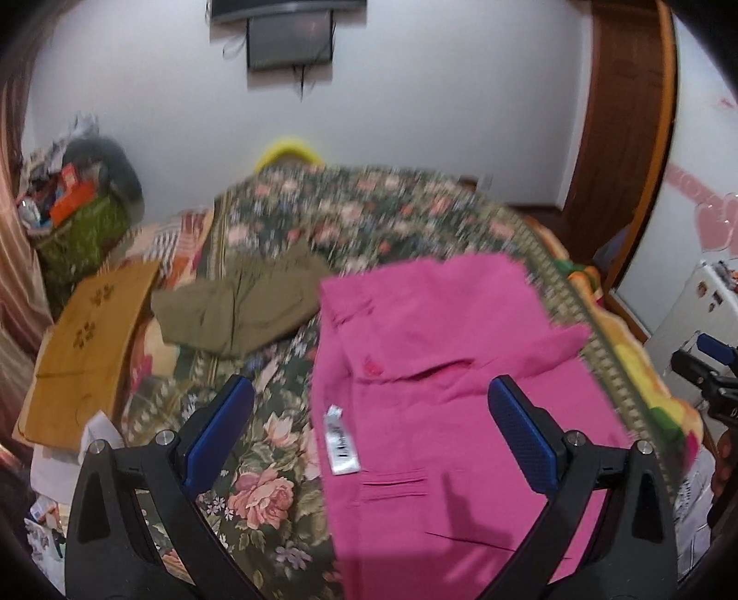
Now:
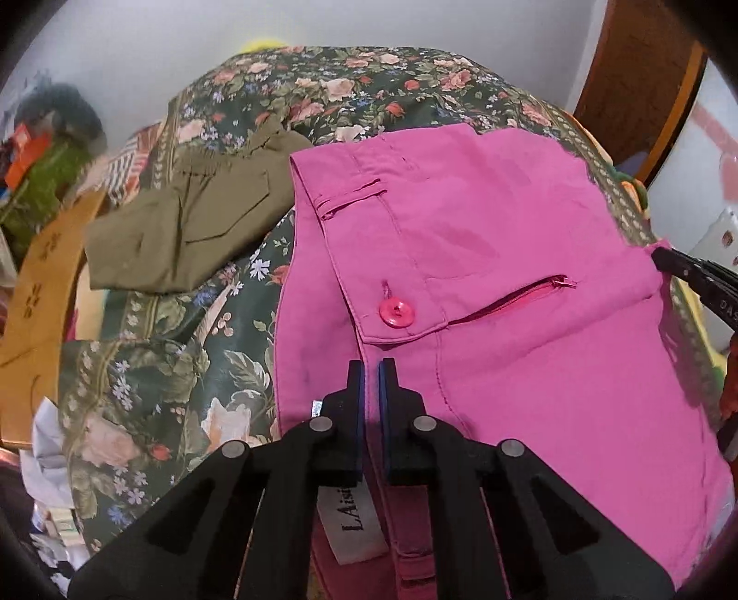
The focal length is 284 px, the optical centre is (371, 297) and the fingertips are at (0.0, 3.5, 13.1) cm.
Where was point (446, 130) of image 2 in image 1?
[417, 264]
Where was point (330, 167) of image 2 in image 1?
[343, 293]
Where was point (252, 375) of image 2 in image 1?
[294, 404]
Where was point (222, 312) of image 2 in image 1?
[277, 371]
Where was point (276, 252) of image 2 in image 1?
[309, 342]
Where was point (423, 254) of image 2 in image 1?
[390, 344]
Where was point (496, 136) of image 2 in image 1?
[452, 263]
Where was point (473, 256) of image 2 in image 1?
[419, 346]
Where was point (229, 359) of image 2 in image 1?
[282, 395]
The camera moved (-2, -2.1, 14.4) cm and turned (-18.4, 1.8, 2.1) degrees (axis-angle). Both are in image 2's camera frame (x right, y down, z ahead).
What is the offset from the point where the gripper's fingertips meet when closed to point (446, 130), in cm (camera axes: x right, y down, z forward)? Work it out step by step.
Same point in image 1: (417, 264)
Lens distortion: too large to triangulate
Estimated depth ≈ 21.9 cm
Right of the camera ≈ 6.9 cm
Down from the camera ≈ -15.1 cm
From the fingertips = (right, down, depth) − fingertips = (6.9, -15.1, 21.9) − (0.0, 3.5, 13.1) = (6.9, -18.6, 8.8) cm
Between the fingers? no
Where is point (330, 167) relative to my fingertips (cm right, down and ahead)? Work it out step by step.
Same point in image 1: (343, 293)
Lens distortion: too large to triangulate
Estimated depth ≈ 19.1 cm
Right of the camera ≈ -3.0 cm
Down from the camera ≈ -9.5 cm
From the fingertips = (right, down, depth) − fingertips = (-3.0, -9.5, 19.1) − (0.0, 3.5, 13.1) = (-3.0, -13.0, 6.0) cm
Between the fingers? no
